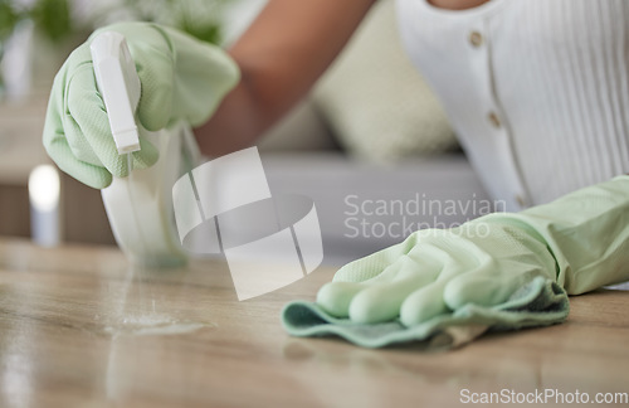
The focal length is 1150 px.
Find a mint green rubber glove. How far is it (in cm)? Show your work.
Location: (159, 106)
Opposite edges: (48, 149), (219, 48)
Size in pixels = sqrt((219 - 48)**2 + (149 - 48)**2) = 199 px
Real size ~ 16.0 cm
Depth = focal length * real size / size in pixels = 1150 * 16.0 / 199 = 92.5 cm
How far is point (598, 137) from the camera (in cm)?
116.6
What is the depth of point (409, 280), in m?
0.73
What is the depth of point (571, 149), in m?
1.18
